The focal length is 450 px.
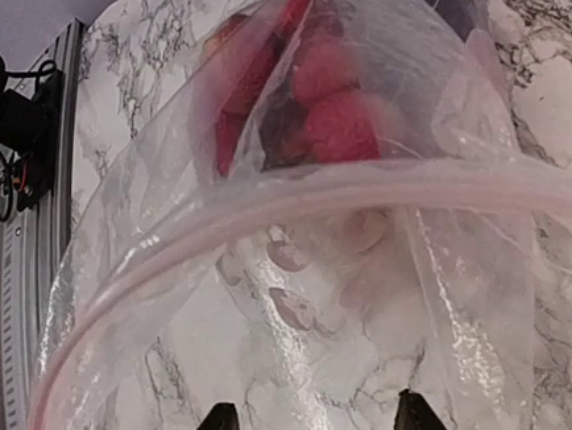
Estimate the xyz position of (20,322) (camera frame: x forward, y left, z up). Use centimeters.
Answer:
(38.8, 26.1, -10.7)

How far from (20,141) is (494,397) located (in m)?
0.509

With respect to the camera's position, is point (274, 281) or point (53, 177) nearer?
point (274, 281)

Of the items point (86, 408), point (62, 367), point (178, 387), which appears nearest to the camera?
point (178, 387)

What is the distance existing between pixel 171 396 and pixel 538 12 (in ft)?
1.016

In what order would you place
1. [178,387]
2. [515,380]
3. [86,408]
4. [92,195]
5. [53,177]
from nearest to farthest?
[515,380] < [178,387] < [86,408] < [92,195] < [53,177]

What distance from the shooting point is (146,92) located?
38.9 centimetres

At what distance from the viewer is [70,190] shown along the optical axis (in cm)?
40.9

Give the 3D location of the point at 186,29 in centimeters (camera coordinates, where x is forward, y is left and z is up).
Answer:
(39.2, 9.4, 17.0)

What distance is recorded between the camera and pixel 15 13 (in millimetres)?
565

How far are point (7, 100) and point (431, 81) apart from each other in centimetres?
45.9

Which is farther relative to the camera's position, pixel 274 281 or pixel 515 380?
pixel 274 281

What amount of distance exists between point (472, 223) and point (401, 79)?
7.2cm

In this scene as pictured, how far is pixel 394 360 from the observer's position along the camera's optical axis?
7.71 inches

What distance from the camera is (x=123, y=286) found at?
299 mm

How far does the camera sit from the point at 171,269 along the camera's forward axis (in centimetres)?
28.7

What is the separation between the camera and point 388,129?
16.9cm

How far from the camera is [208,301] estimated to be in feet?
0.874

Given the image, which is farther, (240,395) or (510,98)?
(240,395)

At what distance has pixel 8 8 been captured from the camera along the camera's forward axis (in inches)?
21.80

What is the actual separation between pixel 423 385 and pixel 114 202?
0.896 feet

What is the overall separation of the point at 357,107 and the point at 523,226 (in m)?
0.090

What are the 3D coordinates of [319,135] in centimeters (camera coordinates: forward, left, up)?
(17.8, -1.3, 3.2)
